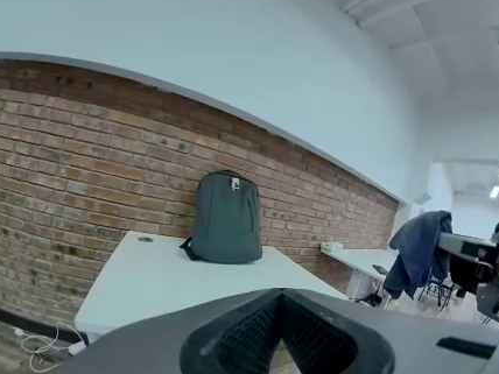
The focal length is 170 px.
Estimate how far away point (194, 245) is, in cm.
60.5
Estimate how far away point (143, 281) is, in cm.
39.1
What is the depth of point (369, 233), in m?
1.741
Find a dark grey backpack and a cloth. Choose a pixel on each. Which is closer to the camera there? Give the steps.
Dark grey backpack: at (227, 218), depth ≈ 67.2 cm
Cloth: at (417, 247), depth ≈ 23.9 cm
Compare the depths: 23.9 < 67.2
Closer: cloth
